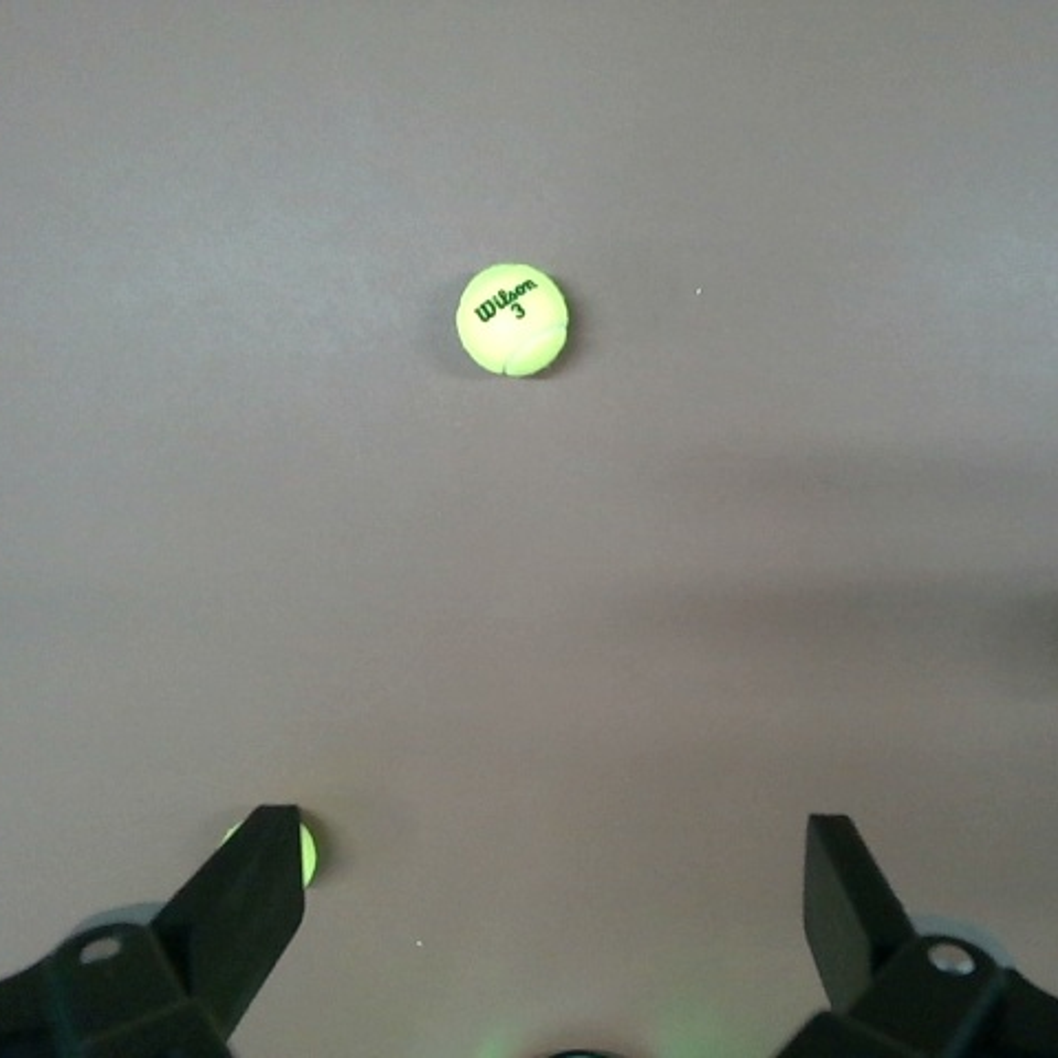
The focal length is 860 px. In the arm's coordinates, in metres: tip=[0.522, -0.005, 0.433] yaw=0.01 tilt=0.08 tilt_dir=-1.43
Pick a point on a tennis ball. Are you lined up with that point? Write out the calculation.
Tennis ball: at (510, 318)
Going straight down, the gripper lands at: (587, 525)
Offset right in the picture ≈ -0.042 m
Offset up in the picture ≈ 0.135 m
Picture right, in the arm's axes = (cos(yaw), sin(yaw)) = (cos(0.01), sin(0.01)) = (1.000, 0.010)
Picture up, in the arm's axes = (-sin(yaw), cos(yaw)) = (-0.010, 1.000)
Move = offset right × picture right + offset up × picture up = -0.042 × (1.000, 0.010) + 0.135 × (-0.010, 1.000) = (-0.043, 0.135) m
New position = tip + move = (0.522, -0.005) + (-0.043, 0.135) = (0.479, 0.130) m
Length of the move = √((-0.043)² + 0.135²) = 0.142 m
Lined up (within 0.02 m)? 0.142 ≥ 0.02, so no
